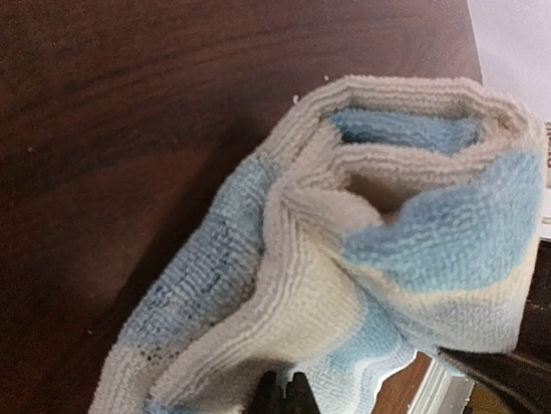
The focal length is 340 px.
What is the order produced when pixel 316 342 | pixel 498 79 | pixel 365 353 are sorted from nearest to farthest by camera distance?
pixel 316 342 → pixel 365 353 → pixel 498 79

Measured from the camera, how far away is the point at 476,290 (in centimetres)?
6.5

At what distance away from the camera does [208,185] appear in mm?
85

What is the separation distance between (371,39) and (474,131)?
0.343 feet

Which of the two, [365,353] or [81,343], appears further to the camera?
[365,353]

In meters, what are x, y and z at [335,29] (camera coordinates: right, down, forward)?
(0.024, -0.072, 0.124)

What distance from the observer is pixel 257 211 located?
0.260 feet

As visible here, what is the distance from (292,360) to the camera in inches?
3.23

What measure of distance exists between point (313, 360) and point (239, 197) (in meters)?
0.051

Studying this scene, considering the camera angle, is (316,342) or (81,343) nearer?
(81,343)

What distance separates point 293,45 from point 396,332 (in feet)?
0.339

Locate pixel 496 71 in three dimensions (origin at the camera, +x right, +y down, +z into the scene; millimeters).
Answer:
(346, -214, 425)

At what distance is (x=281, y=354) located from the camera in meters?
0.077

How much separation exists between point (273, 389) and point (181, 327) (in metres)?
0.030

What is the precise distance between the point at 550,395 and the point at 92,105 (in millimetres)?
143

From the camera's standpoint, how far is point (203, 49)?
0.080 metres

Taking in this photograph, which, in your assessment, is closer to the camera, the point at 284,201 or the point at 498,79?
the point at 284,201

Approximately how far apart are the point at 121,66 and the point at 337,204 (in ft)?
0.183

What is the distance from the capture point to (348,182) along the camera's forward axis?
7.3 cm

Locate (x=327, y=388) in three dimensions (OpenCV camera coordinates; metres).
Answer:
(0.017, 0.061, 0.102)

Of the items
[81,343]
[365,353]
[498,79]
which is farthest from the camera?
[498,79]

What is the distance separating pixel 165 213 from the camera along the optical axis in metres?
0.077

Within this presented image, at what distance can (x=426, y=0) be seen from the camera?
0.216 metres
